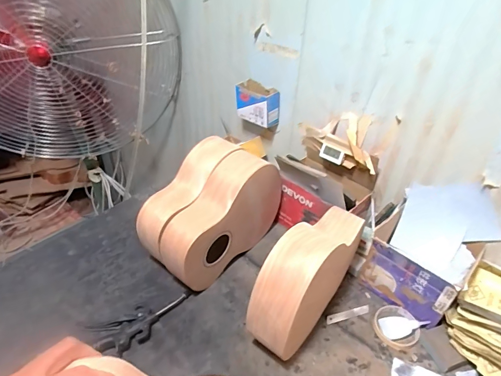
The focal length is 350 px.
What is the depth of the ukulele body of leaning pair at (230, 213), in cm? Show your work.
Endpoints: (273, 164), (176, 277)
True size ≈ 31.3 cm
Apparent size = √((273 − 176)² + (277 − 164)²) = 149 px
Depth = focal length × true size / apparent size = 350 × 31.3 / 149 = 73.5 cm
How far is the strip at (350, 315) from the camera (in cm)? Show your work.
Endpoints: (326, 320), (369, 308)
True size ≈ 9.0 cm
Apparent size = √((369 − 326)² + (320 − 308)²) = 45 px
Depth = focal length × true size / apparent size = 350 × 9.0 / 45 = 70.0 cm
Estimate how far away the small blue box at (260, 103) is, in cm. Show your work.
Endpoints: (258, 82), (258, 125)
True size ≈ 11.3 cm
Apparent size = 125 − 82 = 43 px
Depth = focal length × true size / apparent size = 350 × 11.3 / 43 = 92.0 cm
